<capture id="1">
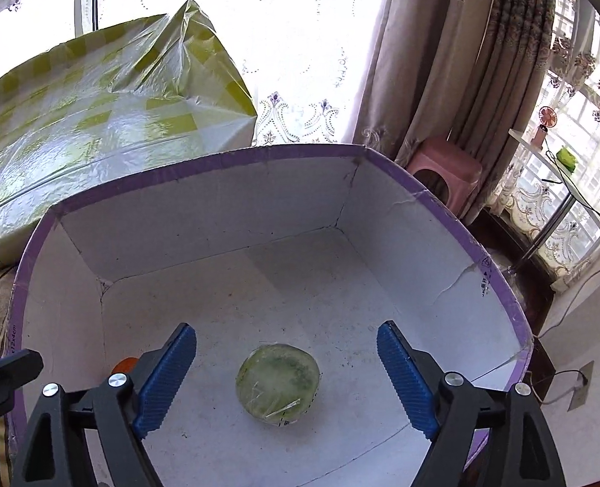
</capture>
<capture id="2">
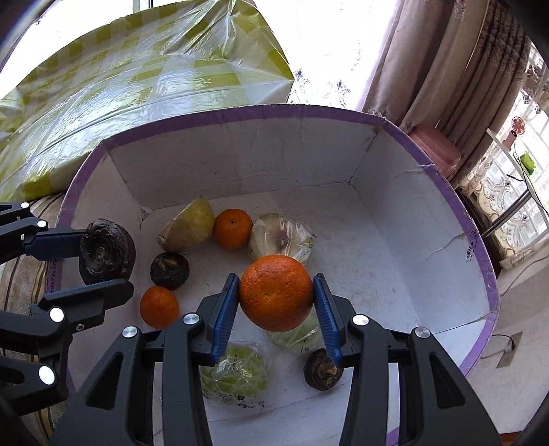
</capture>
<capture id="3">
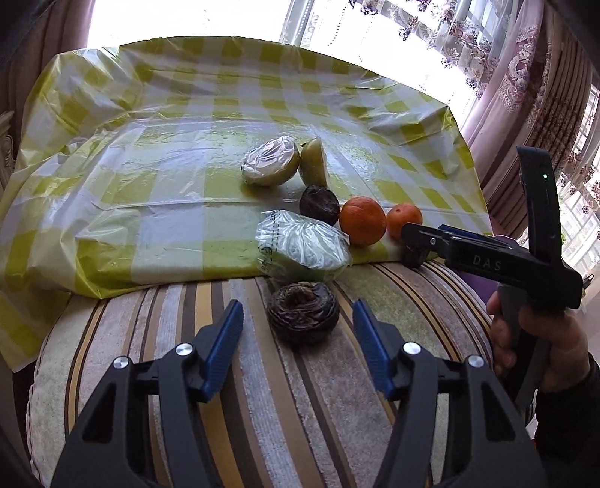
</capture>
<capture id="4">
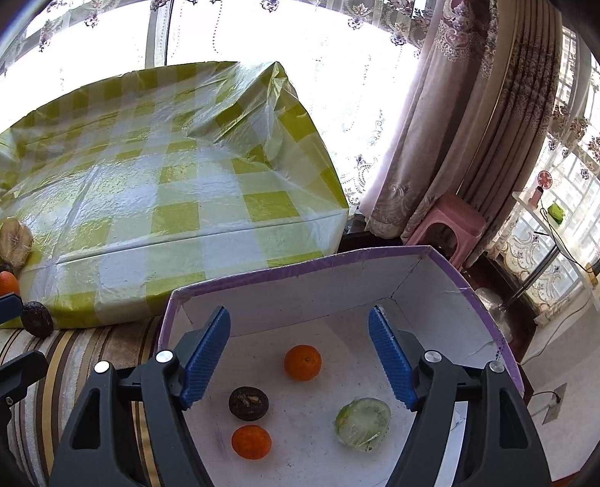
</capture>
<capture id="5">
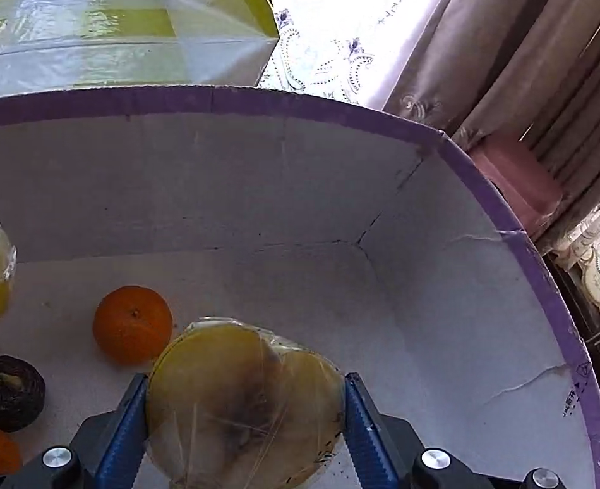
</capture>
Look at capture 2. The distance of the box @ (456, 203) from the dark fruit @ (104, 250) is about 28 centimeters.
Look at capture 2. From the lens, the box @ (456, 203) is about 15 centimeters away.
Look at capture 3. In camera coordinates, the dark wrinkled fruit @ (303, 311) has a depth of 11 centimeters.
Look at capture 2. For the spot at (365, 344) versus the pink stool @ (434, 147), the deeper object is the pink stool @ (434, 147).
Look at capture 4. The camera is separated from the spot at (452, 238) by 118 centimeters.
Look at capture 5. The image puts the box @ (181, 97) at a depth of 16 centimeters.
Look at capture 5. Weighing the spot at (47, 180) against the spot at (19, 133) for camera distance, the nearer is the spot at (19, 133).
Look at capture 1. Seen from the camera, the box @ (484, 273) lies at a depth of 17 centimeters.
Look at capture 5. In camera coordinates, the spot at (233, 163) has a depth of 20 centimeters.
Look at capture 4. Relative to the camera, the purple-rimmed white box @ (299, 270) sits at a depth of 21 centimeters.
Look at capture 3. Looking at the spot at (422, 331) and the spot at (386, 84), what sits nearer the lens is the spot at (422, 331).
